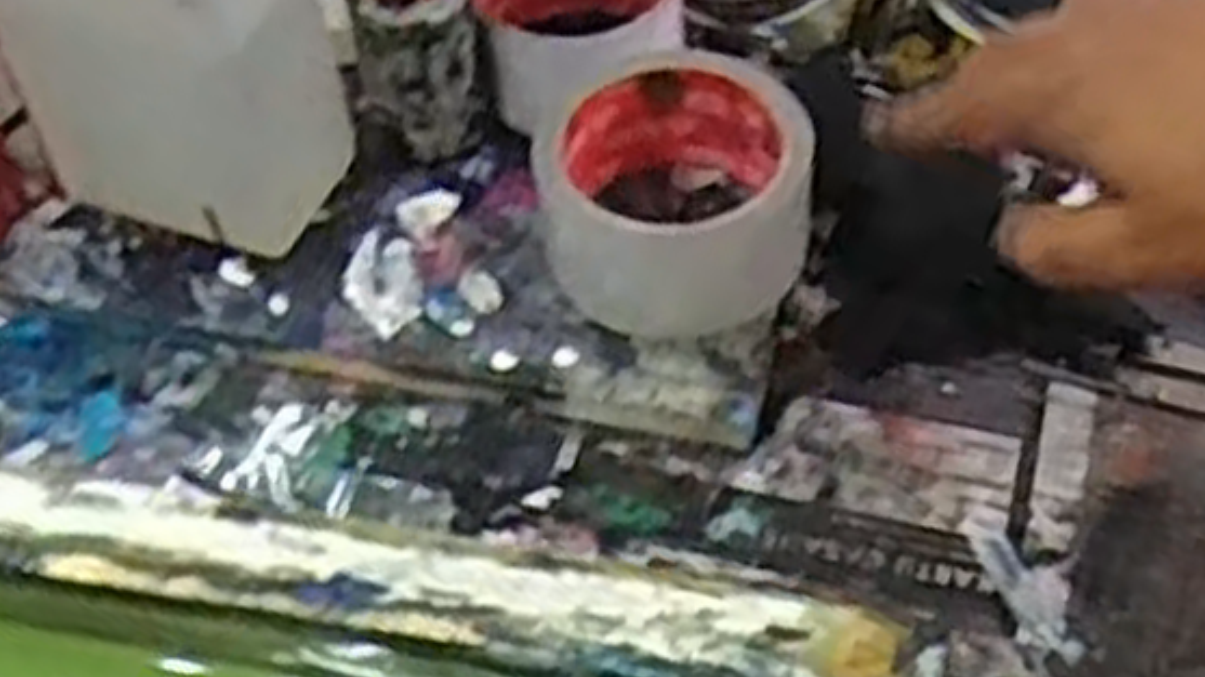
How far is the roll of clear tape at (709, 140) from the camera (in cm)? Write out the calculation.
Endpoints: (676, 52), (676, 342)
Physical size ~ 10.2 cm
Size in pixels = 342 - 52 = 290 px
Focal length ~ 1640 px
Depth = focal length * physical size / size in pixels = 1640 * 10.2 / 290 = 57.7 cm
